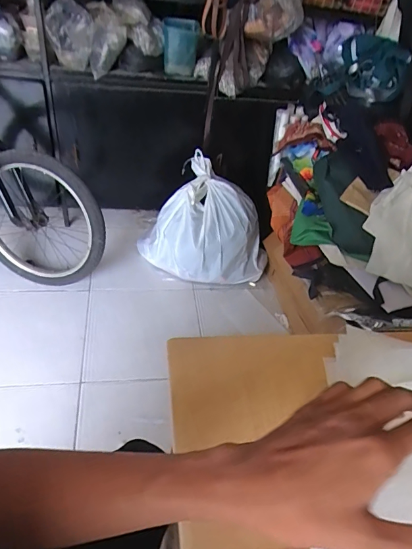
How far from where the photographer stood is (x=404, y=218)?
102.9 centimetres

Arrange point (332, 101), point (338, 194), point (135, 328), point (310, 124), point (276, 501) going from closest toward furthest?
point (276, 501) < point (338, 194) < point (332, 101) < point (310, 124) < point (135, 328)

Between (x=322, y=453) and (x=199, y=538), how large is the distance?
0.16m

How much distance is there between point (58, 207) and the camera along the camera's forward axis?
1.68m

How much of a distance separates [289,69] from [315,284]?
31.16 inches

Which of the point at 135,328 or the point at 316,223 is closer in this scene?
the point at 316,223

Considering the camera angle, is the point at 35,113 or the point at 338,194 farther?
the point at 35,113

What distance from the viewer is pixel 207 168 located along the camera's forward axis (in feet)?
4.88

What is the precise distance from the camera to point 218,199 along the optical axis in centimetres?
144.2

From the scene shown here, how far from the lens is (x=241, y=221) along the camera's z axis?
4.684 ft

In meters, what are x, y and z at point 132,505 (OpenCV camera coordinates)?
(-0.049, 0.153, 0.265)

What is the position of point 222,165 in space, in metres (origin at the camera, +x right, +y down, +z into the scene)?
(0.063, -0.426, 1.556)

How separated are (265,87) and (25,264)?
110.6 cm

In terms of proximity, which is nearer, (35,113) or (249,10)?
(249,10)

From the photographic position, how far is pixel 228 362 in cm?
45.9

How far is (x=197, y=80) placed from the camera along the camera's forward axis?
1.42 meters

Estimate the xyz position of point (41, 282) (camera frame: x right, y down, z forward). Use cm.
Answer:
(-61.5, 2.8, 149.0)

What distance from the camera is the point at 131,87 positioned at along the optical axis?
4.518 ft

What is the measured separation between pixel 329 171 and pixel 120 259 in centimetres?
89.5

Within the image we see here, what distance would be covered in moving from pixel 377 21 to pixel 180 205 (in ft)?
2.85

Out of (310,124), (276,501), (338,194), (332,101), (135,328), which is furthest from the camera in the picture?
(135,328)

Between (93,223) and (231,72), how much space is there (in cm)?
68.6

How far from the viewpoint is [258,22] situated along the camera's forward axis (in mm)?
1261
